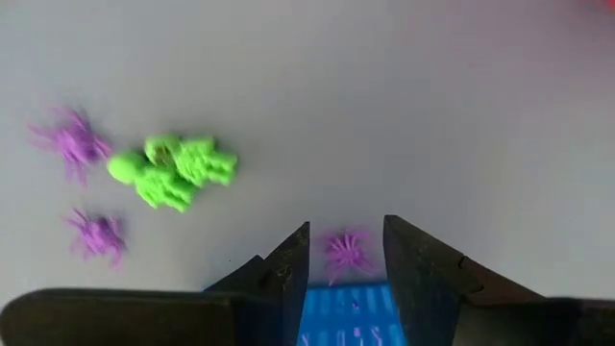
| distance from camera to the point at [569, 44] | 11 centimetres |
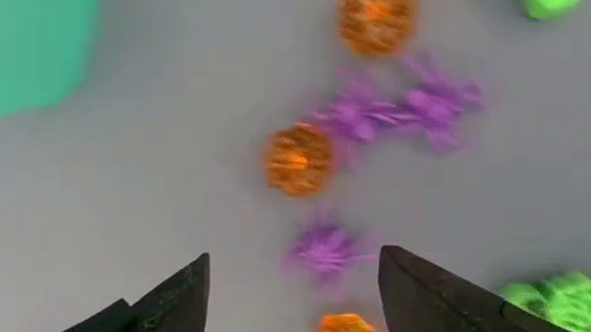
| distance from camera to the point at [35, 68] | 16 centimetres |
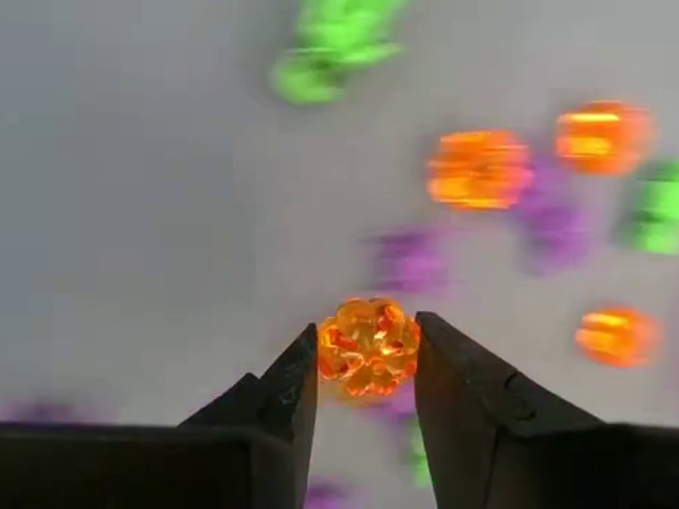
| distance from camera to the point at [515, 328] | 17 centimetres |
